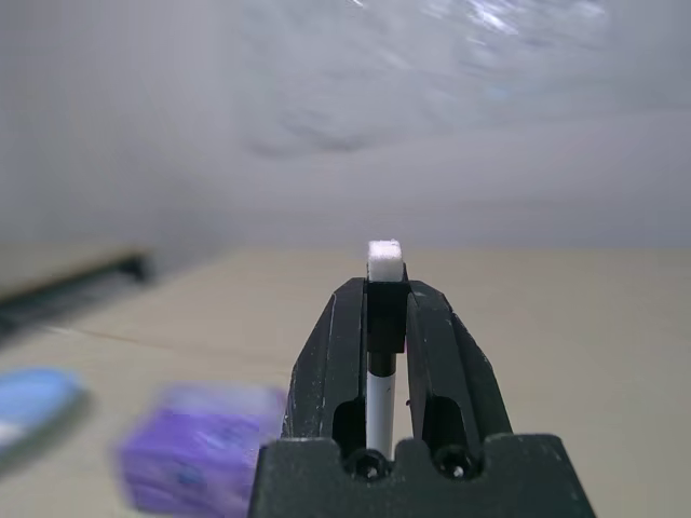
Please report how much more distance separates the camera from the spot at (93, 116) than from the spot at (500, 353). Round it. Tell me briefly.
101 cm, approximately.
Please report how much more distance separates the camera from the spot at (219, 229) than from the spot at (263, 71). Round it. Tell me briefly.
21 cm, approximately.
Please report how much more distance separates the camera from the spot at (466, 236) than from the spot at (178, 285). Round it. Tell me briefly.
21 cm, approximately.
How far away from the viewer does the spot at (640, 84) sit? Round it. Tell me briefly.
97 cm or so.
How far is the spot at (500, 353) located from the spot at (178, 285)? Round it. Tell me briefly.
About 73 cm.
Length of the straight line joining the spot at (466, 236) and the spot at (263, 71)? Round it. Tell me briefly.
roughly 77 cm
